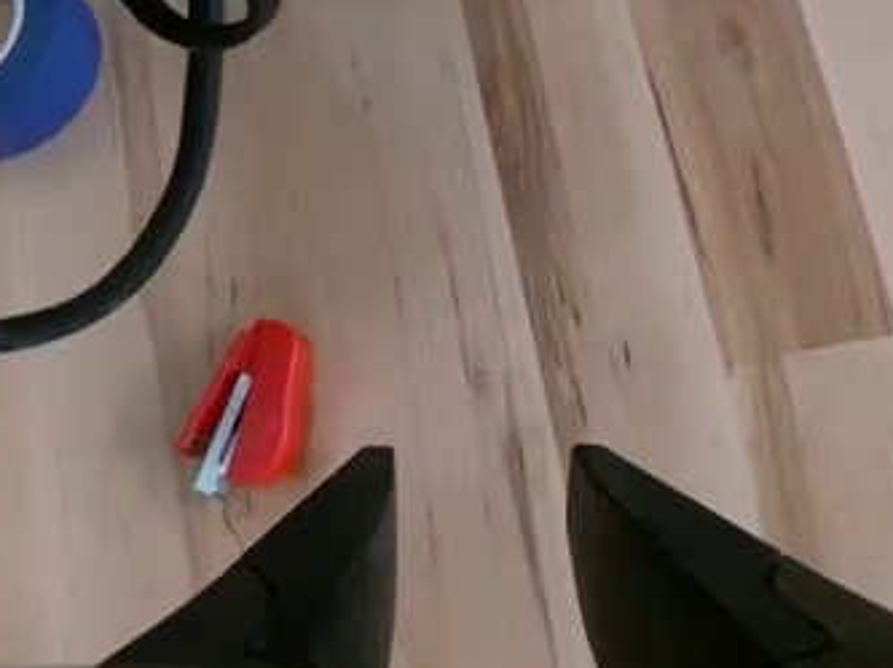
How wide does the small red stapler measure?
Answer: around 2.7 centimeters
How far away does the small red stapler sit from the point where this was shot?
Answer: around 20.6 centimeters
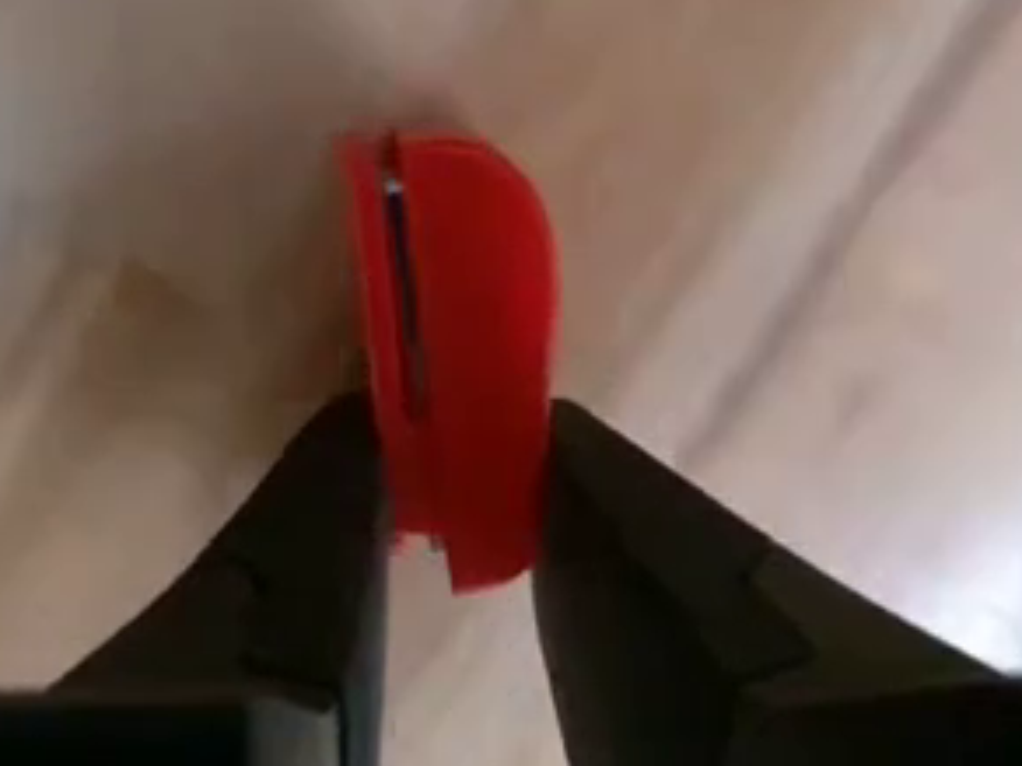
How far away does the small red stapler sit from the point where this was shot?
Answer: around 9.3 centimeters
